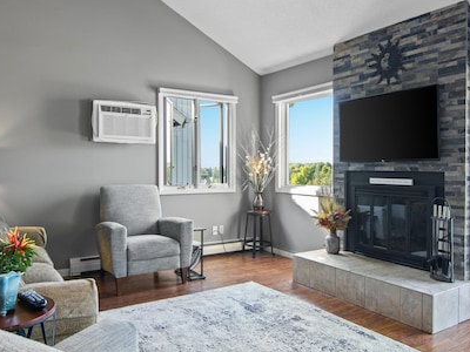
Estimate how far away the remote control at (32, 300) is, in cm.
182.5
